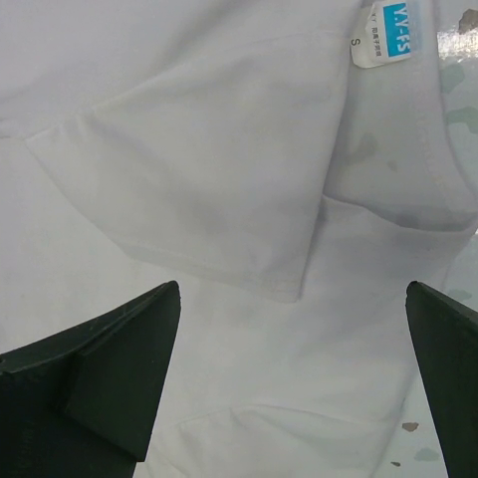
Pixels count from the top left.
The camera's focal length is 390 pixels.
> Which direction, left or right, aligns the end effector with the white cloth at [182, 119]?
left
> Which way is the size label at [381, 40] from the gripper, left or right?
right
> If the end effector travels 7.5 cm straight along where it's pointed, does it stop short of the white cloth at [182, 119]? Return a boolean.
true
